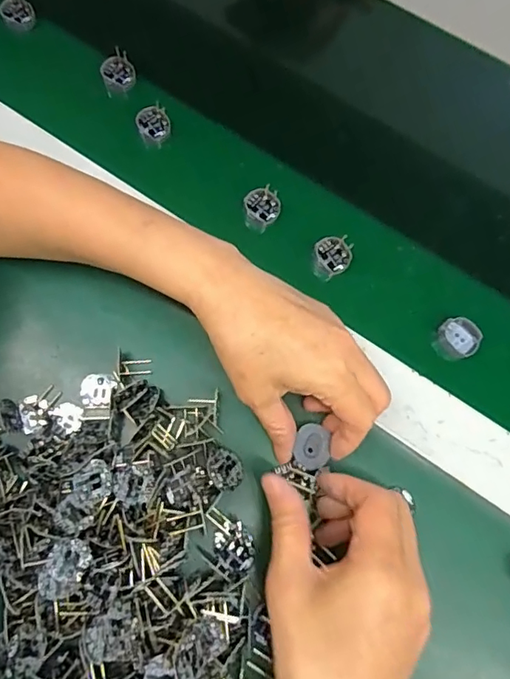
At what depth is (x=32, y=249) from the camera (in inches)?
13.60

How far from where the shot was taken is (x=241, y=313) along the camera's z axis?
0.970 feet

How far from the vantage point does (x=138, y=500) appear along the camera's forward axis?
1.075ft

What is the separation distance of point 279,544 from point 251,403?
78 millimetres

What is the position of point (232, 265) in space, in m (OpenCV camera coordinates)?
(-0.014, -0.050, 0.306)

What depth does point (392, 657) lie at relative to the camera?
10.52 inches

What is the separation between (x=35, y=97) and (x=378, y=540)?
441 mm

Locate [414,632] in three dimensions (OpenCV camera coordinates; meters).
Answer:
(0.077, 0.137, 0.278)

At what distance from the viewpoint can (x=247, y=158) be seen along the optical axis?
40.9 cm

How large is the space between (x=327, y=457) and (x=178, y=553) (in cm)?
10.8

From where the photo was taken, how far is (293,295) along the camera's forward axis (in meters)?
0.316

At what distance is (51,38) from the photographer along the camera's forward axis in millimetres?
428

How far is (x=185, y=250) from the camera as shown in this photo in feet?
0.982

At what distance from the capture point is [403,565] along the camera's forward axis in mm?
277

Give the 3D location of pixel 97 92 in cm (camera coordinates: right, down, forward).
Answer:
(-14.0, -22.4, 42.3)
